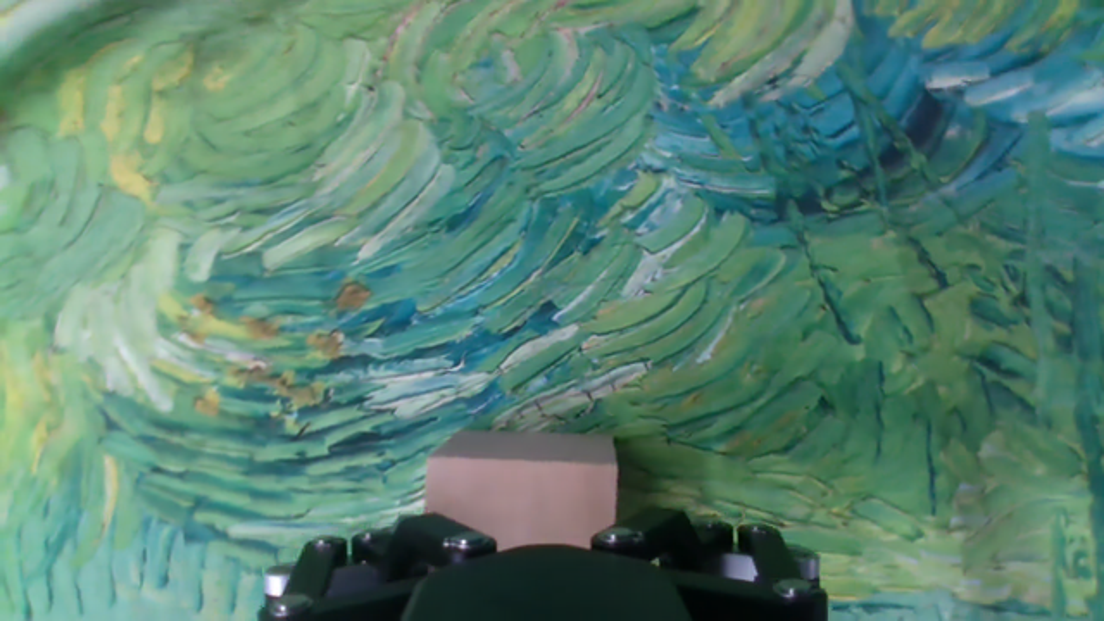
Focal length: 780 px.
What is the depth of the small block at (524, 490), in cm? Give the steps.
True size ≈ 5.7 cm
Opposite edges: (426, 490), (616, 490)
Size in pixels = 616 - 426 = 190 px
Distance from the camera = focal length · true size / size in pixels = 780 · 5.7 / 190 = 23.4 cm
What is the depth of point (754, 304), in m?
0.285
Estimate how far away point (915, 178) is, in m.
0.282
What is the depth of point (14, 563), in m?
0.299
